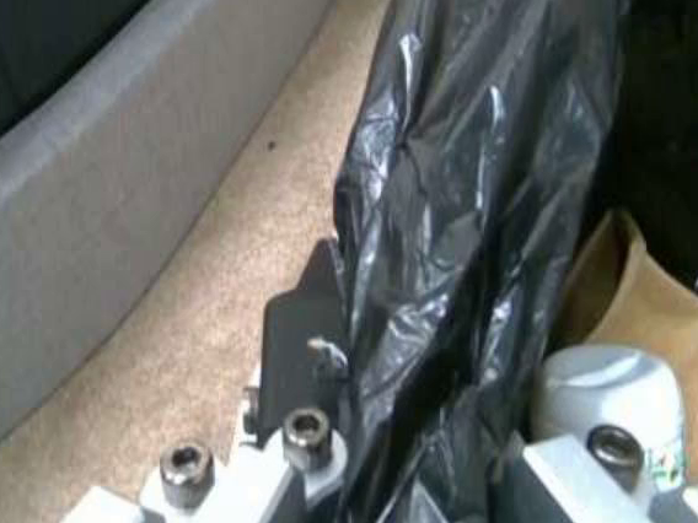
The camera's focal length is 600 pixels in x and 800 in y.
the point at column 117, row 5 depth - 50.3 cm
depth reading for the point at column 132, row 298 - 58.3 cm
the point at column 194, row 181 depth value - 63.1 cm
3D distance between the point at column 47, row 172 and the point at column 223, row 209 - 23.8 cm
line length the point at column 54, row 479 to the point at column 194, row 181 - 26.6 cm
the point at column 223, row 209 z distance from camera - 66.4 cm
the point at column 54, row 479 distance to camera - 48.5 cm
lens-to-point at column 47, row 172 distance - 44.6 cm
